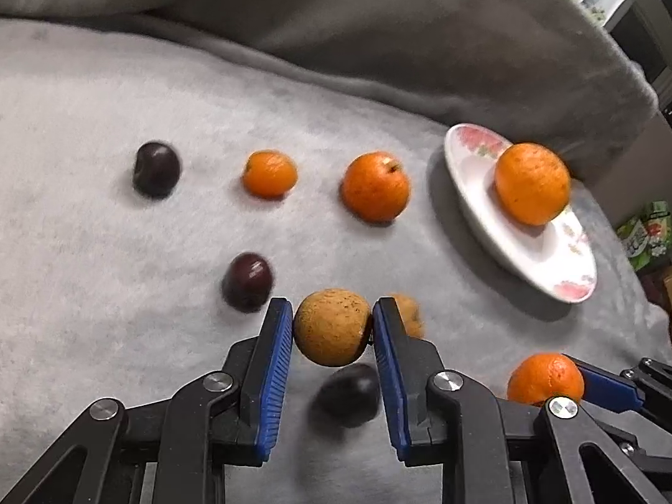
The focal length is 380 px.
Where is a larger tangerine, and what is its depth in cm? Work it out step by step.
Pixel: (375, 186)
Opposite edges: (349, 165), (403, 211)
Size in the image = sqrt((403 - 349)^2 + (211 - 165)^2) = 71 px
Actual size: about 4.1 cm
Depth = focal length * actual size / size in the image = 380 * 4.1 / 71 = 21.9 cm
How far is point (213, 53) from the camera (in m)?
0.269
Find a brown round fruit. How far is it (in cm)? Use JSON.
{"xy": [331, 326], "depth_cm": 11.7}
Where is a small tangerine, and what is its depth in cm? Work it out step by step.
Pixel: (269, 173)
Opposite edges: (244, 166), (296, 182)
Size in the image = sqrt((296 - 244)^2 + (182 - 166)^2) = 54 px
Actual size: about 2.9 cm
Depth = focal length * actual size / size in the image = 380 * 2.9 / 54 = 20.4 cm
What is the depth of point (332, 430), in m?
0.136
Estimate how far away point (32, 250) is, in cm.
12.2
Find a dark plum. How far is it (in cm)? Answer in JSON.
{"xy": [348, 396], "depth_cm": 13.4}
